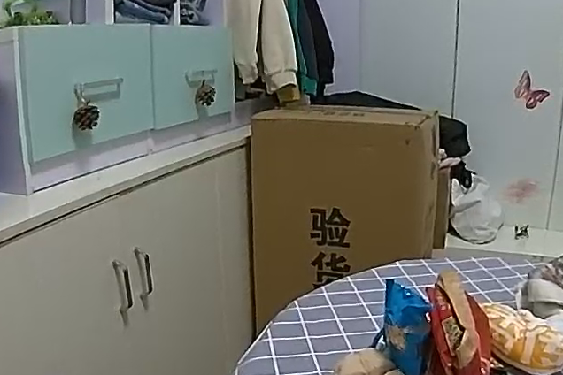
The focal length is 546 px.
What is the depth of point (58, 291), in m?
0.823
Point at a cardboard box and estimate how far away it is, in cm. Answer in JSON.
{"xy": [345, 198], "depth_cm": 134.3}
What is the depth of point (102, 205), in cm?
91.0
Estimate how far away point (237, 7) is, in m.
1.424
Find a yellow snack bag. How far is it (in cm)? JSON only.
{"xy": [530, 339], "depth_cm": 47.0}
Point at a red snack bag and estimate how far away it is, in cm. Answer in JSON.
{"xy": [459, 349], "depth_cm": 39.3}
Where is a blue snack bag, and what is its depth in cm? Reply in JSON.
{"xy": [406, 339], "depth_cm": 44.3}
